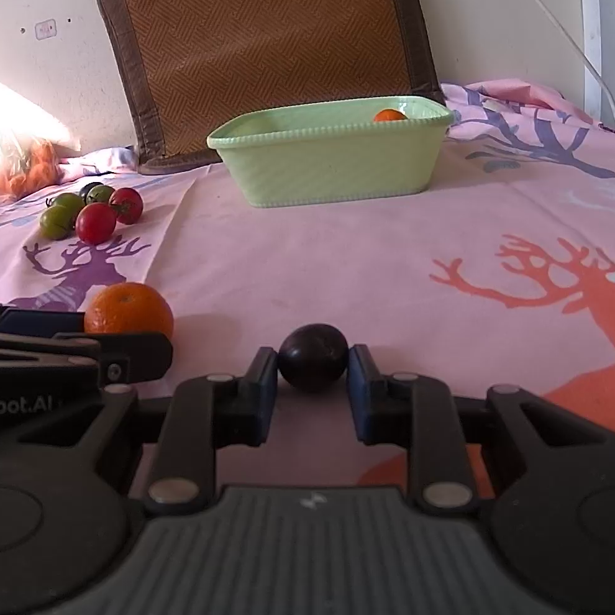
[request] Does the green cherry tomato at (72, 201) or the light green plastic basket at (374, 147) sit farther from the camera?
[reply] green cherry tomato
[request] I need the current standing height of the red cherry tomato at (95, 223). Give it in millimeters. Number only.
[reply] 22
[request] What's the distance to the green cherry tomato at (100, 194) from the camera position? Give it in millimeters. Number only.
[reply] 349
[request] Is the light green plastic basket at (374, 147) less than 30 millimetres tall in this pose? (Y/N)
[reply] N
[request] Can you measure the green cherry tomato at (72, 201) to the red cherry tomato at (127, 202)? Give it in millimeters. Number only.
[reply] 65
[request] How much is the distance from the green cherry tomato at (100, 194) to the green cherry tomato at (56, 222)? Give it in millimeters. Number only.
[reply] 45
